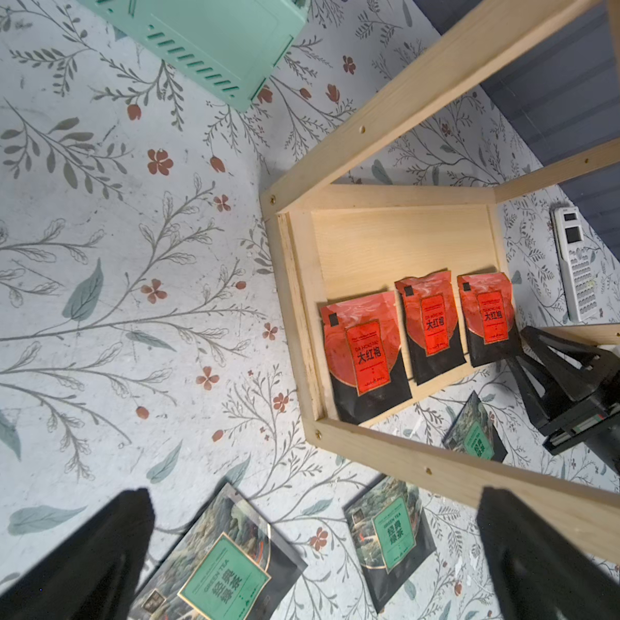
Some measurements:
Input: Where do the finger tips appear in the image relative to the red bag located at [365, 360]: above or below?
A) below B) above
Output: A
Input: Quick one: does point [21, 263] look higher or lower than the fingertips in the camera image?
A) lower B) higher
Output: B
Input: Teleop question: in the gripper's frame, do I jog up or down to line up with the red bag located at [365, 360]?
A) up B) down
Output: B
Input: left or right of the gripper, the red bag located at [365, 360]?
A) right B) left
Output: A
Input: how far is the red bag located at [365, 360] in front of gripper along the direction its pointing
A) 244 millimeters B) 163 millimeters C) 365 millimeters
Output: B
